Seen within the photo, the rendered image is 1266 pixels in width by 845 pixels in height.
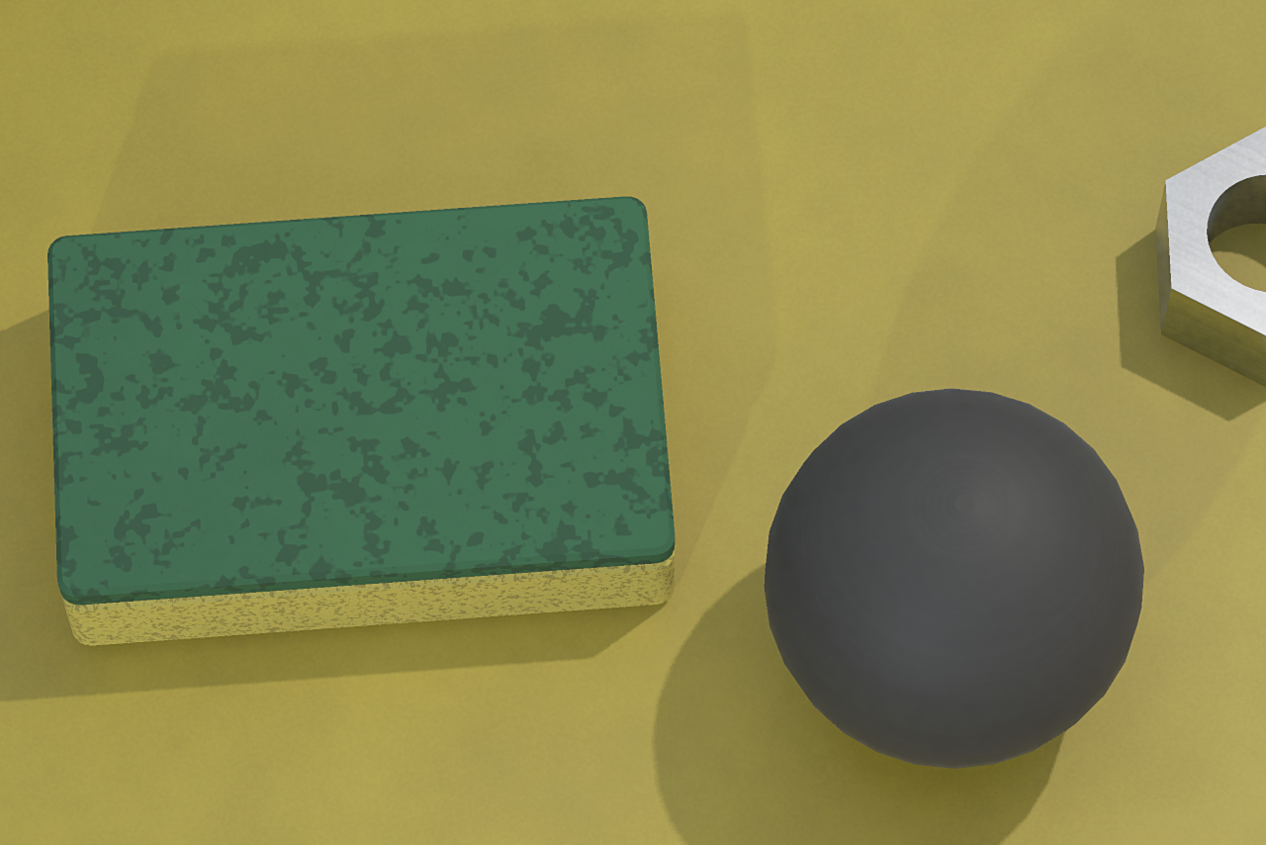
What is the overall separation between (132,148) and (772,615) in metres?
0.168

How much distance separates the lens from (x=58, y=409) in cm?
86.9

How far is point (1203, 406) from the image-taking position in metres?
0.897

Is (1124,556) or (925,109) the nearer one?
(1124,556)

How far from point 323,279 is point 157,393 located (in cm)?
3.7

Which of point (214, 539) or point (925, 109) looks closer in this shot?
point (214, 539)

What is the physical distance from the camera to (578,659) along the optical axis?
0.877m

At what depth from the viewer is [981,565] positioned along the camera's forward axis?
0.814 metres

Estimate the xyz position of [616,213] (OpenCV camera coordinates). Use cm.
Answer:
(-0.3, -3.8, 88.4)

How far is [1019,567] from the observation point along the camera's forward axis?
2.675 feet

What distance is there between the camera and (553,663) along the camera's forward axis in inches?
34.52

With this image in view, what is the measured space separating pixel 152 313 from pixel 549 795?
11.4 centimetres

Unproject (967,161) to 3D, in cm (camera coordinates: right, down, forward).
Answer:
(6.4, -5.0, 91.8)

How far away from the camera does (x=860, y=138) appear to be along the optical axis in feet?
3.020

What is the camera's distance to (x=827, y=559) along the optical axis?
0.824 metres

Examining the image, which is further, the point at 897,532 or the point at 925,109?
the point at 925,109

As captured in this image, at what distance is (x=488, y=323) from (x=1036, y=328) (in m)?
0.106
